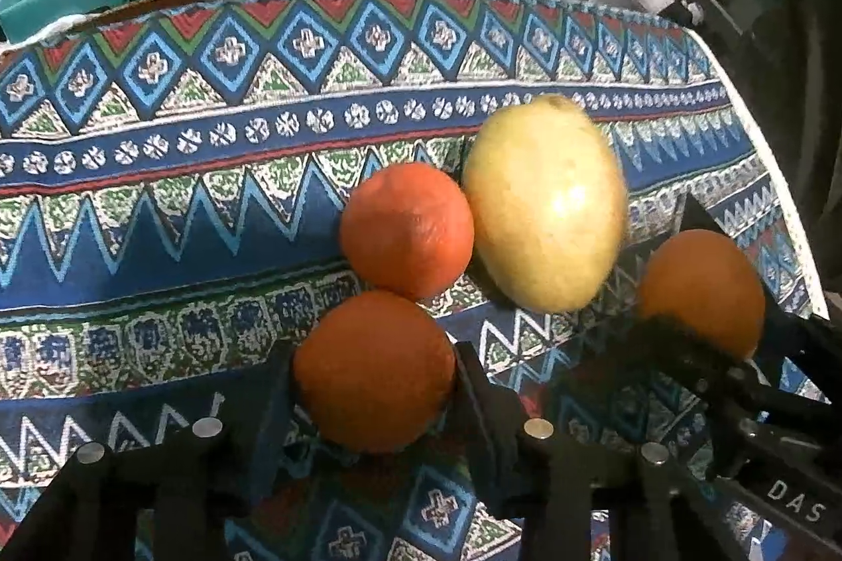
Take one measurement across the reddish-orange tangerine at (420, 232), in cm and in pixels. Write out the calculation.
Actual size ≈ 4.3 cm
Endpoints: (344, 207), (472, 250)
Apparent size = √((472 - 344)² + (250 - 207)²) = 135 px
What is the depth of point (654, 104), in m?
0.24
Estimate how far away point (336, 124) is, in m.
0.17
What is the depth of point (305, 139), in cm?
16.6
